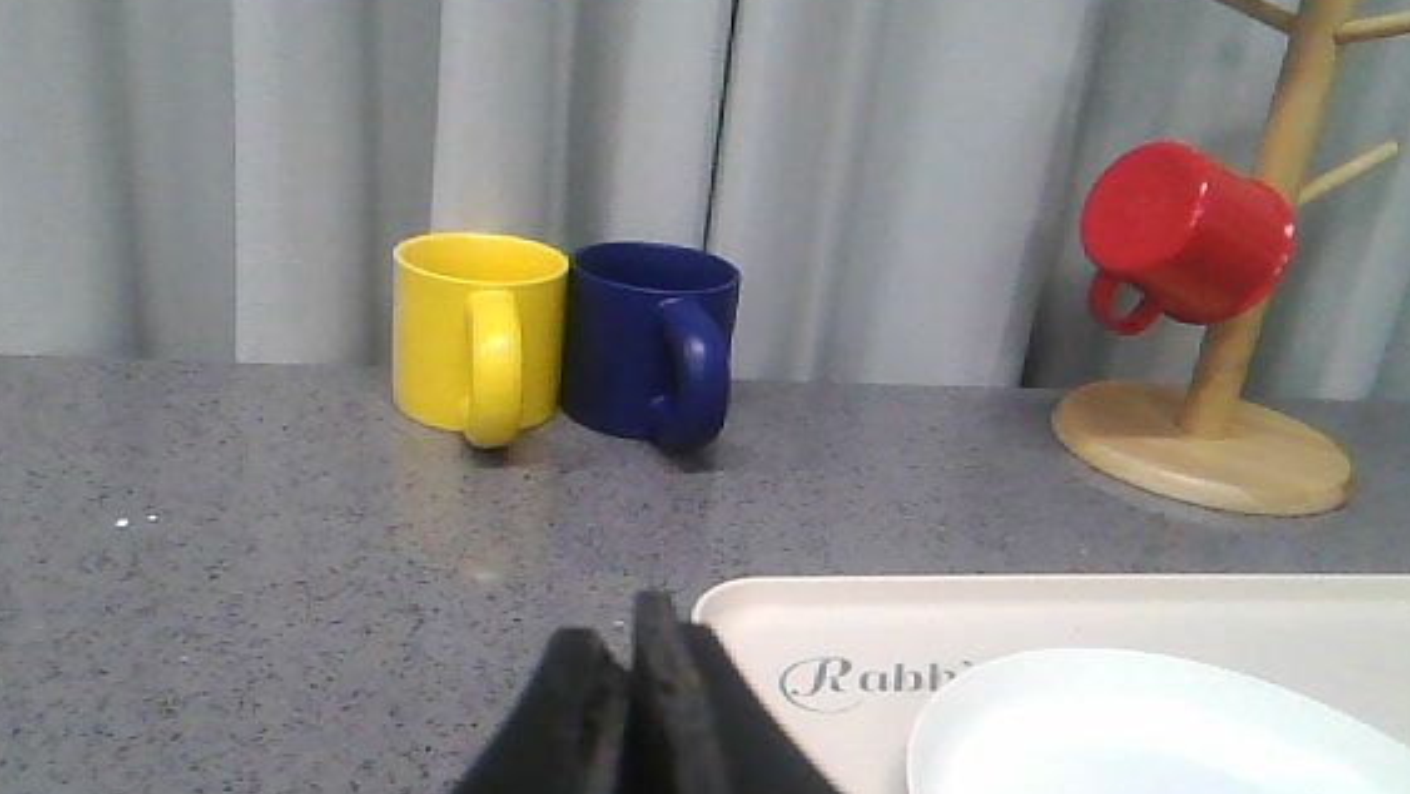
Does the yellow mug @ [477, 351] measure less than 4.8 cm in width?
Options: No | Yes
Answer: No
On the image's horizontal axis, does the red mug @ [1200, 234] fall left or right of the blue mug @ [649, 331]?
Options: right | left
Answer: right
In image coordinates, must the blue mug @ [649, 331] move up or down to reach the tray @ [842, 657]?
Options: up | down
Answer: down
Toward the yellow mug @ [477, 351], does the tray @ [842, 657] need to move up or down in the image?
Options: down | up
Answer: up
In the frame, is the red mug @ [1200, 234] to the right or to the left of the yellow mug @ [477, 351]?
Options: right | left
Answer: right
State whether the red mug @ [1200, 234] lies to the right or left of the tray @ [842, 657] as seen in the image.
Options: right | left
Answer: right
Which way, up or down in the image, would the tray @ [842, 657] have to slide to end up at the red mug @ [1200, 234]?
Options: up | down
Answer: up
